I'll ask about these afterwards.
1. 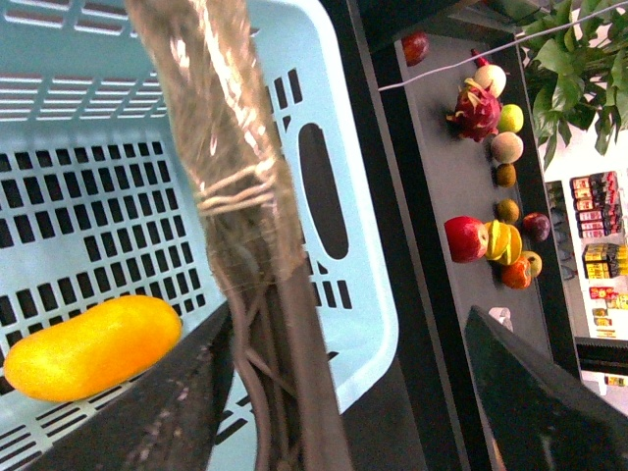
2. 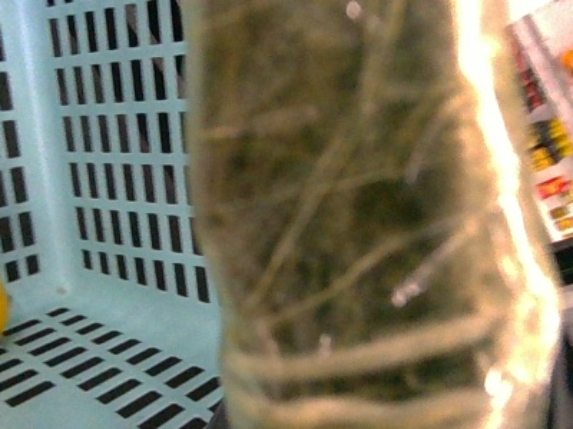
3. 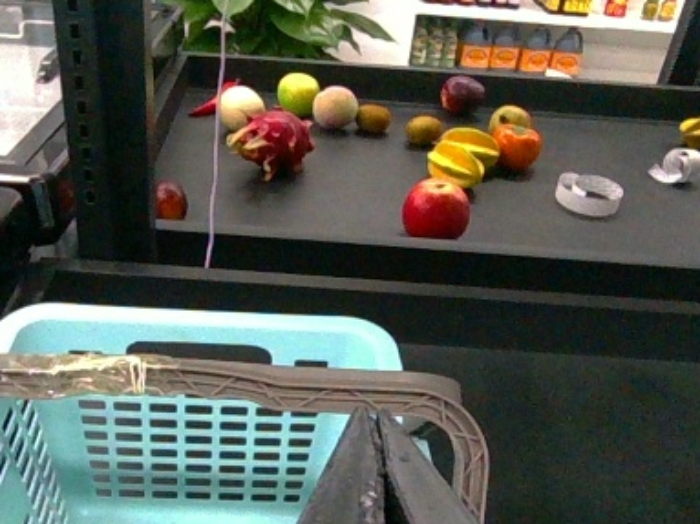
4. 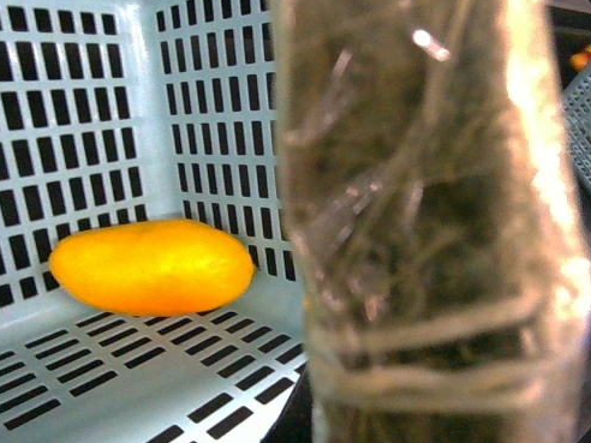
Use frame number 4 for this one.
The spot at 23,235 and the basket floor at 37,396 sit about 10 cm from each other.
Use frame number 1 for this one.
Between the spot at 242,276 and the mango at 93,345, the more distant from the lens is the mango at 93,345.
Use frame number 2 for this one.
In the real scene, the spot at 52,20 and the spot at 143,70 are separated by 10 cm, point to point.
